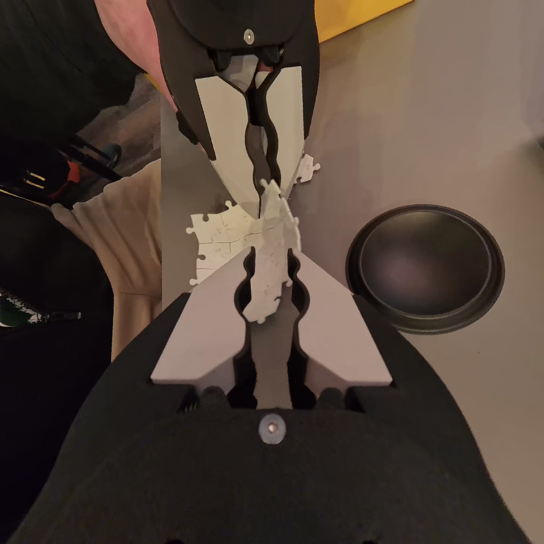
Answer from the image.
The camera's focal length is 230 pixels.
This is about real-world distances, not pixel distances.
Measured point to point, the spot at (56, 34) and the spot at (2, 514) are 399 mm apart.
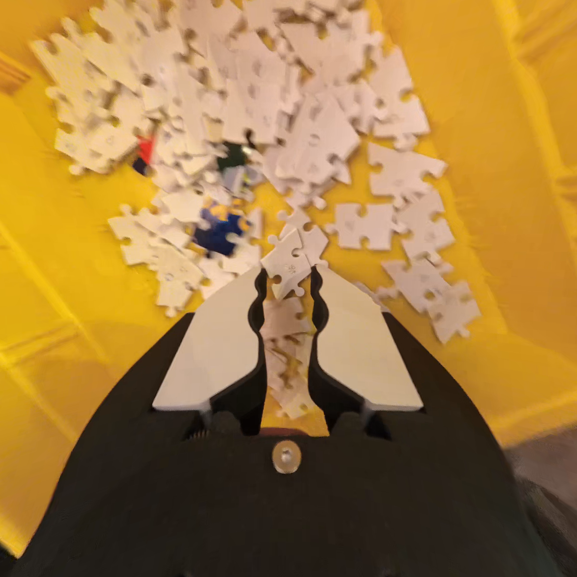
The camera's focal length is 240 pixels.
Measured point to point, the spot at (120, 320) and the spot at (464, 300) are 194 mm apart.
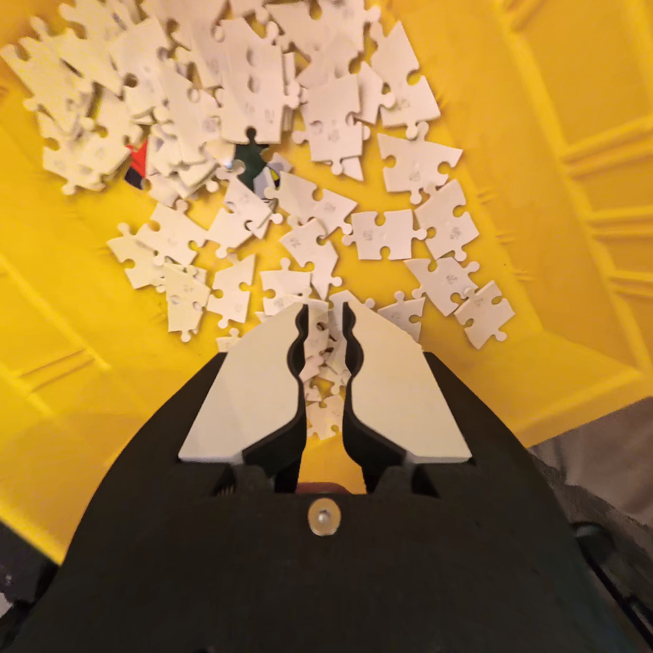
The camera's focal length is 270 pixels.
Measured point to point, the spot at (575, 531) and the spot at (229, 5) are 1724 mm apart.
